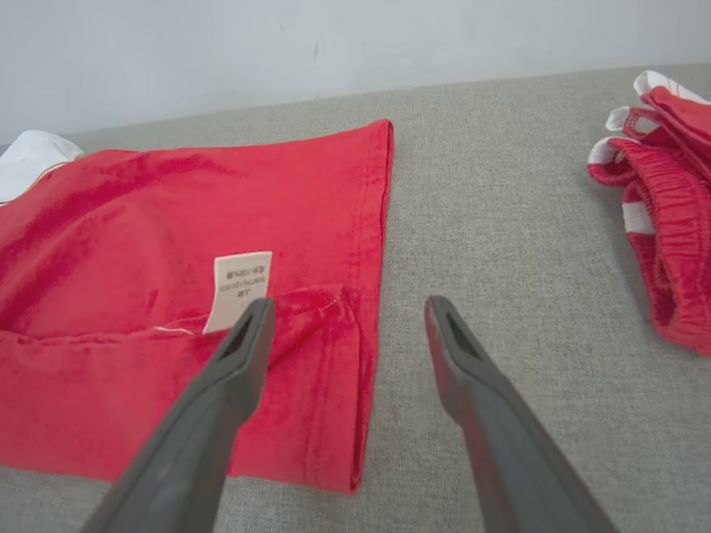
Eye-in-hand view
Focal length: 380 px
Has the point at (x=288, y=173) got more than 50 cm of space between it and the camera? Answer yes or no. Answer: No.
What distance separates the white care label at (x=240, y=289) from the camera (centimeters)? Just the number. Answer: 14.2
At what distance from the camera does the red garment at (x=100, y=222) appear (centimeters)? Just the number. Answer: 25.2
